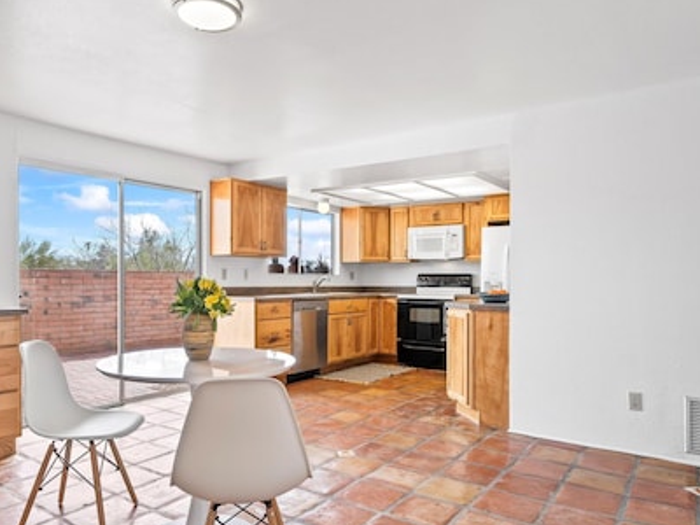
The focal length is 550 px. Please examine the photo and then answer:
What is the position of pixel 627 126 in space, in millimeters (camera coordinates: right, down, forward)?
(1714, -837, 3492)

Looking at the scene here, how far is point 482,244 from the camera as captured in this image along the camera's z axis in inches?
248

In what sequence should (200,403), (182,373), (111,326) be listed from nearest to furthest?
(200,403), (182,373), (111,326)

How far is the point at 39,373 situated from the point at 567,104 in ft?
11.3

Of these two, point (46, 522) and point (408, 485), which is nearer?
point (46, 522)

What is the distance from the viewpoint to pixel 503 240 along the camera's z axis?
6029 millimetres

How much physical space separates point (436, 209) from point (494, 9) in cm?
448

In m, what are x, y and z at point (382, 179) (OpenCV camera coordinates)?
(0.30, -0.78, 5.22)

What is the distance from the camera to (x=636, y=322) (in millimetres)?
3424

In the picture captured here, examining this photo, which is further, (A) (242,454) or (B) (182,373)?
(B) (182,373)

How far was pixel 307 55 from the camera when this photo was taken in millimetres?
2900

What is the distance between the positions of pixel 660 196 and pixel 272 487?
2.92 meters

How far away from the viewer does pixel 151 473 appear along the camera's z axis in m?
3.00

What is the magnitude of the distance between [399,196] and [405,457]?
3.79 meters

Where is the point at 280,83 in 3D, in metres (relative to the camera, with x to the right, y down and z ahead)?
(-0.42, -1.07, 3.30)

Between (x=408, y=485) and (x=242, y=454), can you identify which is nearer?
(x=242, y=454)

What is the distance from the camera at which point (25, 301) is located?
14.0 feet

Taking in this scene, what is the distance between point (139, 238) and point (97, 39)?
2427mm

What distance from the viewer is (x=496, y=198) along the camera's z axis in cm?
635

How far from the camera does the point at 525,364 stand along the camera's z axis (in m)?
3.80

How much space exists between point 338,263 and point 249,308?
240 cm

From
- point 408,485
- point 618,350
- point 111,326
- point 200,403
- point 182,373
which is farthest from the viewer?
point 111,326

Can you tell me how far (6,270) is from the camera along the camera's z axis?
3849mm
